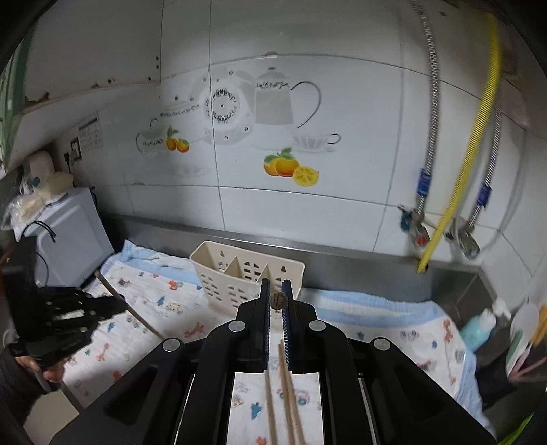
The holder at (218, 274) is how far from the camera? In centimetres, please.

32.9 centimeters.

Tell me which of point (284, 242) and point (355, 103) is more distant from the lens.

Point (284, 242).

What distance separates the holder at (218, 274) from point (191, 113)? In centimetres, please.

30.9 centimeters.

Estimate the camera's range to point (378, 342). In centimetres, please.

6.5 centimeters.

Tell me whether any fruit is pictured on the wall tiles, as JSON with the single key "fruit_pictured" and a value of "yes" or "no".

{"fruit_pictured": "yes"}

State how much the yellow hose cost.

Can't tell from the photo.

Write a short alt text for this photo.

A white compartment box and several thin sticks rest on a patterned cloth in front of a tiled wall.

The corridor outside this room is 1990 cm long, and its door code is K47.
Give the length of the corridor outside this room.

The corridor outside this room is 1990 cm long.

